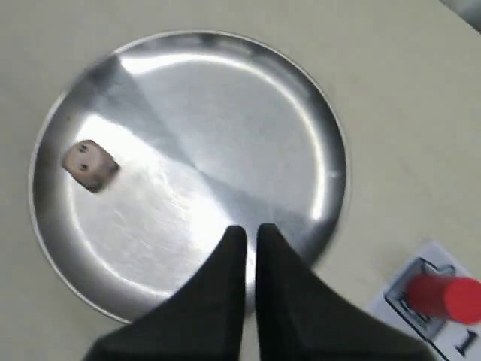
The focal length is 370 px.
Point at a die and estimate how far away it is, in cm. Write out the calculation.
Location: (90, 165)
Endpoints: (72, 146), (109, 183)
Size in the image = √((109 - 72)² + (183 - 146)²) = 52 px
Physical size ≈ 4.2 cm
Distance from the camera = focal length · physical size / size in the image = 370 · 4.2 / 52 = 29.9 cm
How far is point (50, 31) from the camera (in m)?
0.339
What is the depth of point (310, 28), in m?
0.369
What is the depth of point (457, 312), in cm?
25.7
